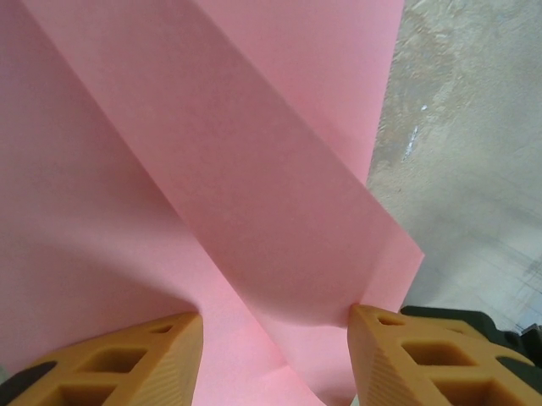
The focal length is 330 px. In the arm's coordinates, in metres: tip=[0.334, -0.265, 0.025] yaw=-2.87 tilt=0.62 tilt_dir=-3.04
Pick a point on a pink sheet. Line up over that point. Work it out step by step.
Pink sheet: pixel (303, 244)
Going straight down, the gripper lands at: (270, 321)
Gap right in the picture: about 0.008 m
Gap up in the picture: about 0.026 m
Picture right, in the arm's axes = (cos(yaw), sin(yaw)) = (cos(-2.87), sin(-2.87)) = (-0.963, -0.268)
Picture up, in the arm's axes = (-sin(yaw), cos(yaw)) = (0.268, -0.963)
Move = gap right * picture right + gap up * picture up = 0.008 * (-0.963, -0.268) + 0.026 * (0.268, -0.963) = (-0.001, -0.027) m
Target = tip + move = (0.334, -0.265) + (-0.001, -0.027) = (0.333, -0.292) m
Length of the move = sqrt((-0.001)^2 + (-0.027)^2) = 0.027 m
Lined up before the move (within 0.02 m)? 0.027 >= 0.02, so no
